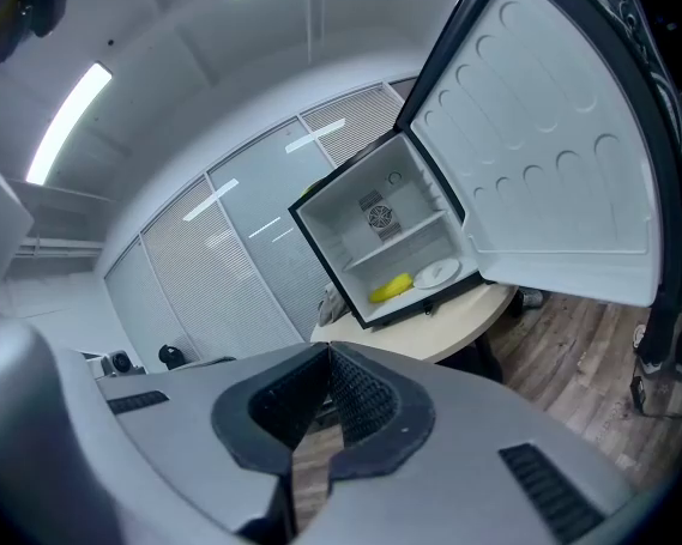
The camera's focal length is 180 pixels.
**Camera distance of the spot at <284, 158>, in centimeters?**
142.6cm

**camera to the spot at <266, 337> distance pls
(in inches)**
60.5in

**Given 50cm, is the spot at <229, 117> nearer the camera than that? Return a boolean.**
false

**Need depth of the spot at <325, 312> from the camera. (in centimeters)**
85.4cm

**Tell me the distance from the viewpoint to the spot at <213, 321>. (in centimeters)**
148.8cm

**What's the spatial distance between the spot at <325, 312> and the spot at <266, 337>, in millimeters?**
995mm

